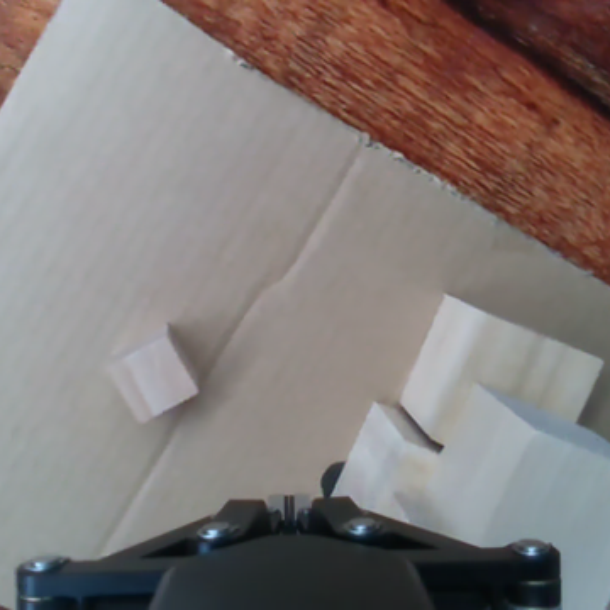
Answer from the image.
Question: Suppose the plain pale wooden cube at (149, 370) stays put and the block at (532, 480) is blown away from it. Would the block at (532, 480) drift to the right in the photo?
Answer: yes

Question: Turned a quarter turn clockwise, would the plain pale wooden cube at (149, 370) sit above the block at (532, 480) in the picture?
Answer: yes

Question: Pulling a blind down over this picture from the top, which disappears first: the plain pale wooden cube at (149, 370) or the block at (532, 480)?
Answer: the plain pale wooden cube

